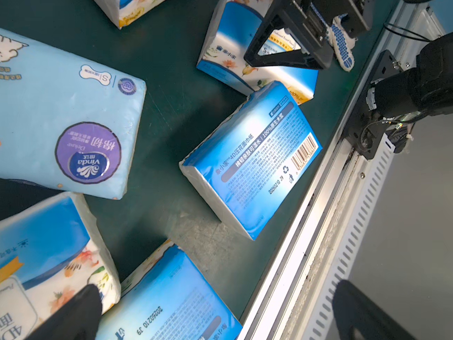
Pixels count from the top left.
**In image pixels, stepping by dx = x of the barcode pack at [244, 168] minus x of the purple circle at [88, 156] moves you which way, left or right?**
Right

**Drawing a vertical line through the purple circle, how many of the barcode pack at [244, 168] and the purple circle lie strictly to its left in the picture: one or none?**
None

